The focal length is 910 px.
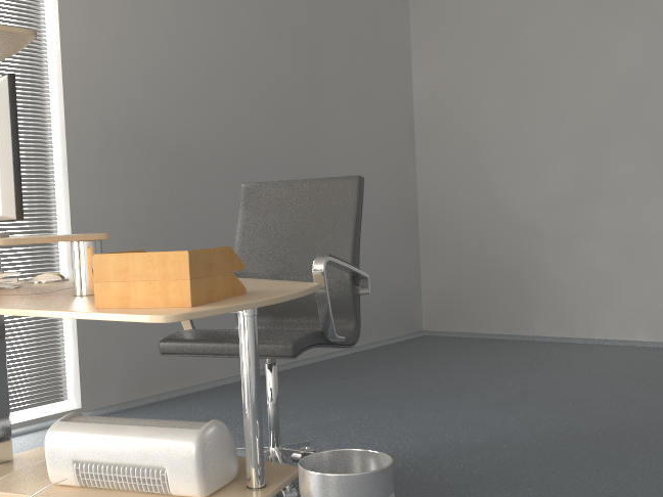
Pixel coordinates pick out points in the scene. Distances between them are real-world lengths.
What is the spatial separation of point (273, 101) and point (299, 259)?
2379 millimetres

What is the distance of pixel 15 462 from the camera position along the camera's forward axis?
9.73ft

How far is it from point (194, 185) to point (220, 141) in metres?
0.33

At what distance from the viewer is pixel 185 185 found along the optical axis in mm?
4832

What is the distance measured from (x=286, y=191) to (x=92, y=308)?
150 cm

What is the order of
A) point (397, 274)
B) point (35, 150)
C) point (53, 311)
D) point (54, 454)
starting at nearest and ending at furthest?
point (53, 311) → point (54, 454) → point (35, 150) → point (397, 274)

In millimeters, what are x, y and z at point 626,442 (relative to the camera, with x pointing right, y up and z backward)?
(1111, -731, -3469)

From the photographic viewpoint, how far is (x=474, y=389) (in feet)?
15.1

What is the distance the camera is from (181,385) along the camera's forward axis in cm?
479

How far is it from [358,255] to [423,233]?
353 centimetres

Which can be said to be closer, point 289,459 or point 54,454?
point 54,454

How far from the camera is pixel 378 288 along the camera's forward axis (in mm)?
6275

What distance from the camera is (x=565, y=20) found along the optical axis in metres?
5.96

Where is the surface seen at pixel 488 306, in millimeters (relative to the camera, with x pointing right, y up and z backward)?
(1096, -405, -6402)

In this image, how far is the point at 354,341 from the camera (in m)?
3.15

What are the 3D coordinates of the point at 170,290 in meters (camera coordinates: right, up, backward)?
(-0.33, -0.09, -1.86)

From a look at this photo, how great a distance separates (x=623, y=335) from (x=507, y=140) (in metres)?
1.50

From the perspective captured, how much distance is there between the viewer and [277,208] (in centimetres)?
334

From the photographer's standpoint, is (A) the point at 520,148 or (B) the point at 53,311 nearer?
(B) the point at 53,311

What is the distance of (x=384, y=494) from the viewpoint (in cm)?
192

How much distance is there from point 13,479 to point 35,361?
1973mm

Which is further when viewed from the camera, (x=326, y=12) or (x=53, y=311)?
(x=326, y=12)

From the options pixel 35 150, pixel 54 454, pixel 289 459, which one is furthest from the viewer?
pixel 35 150
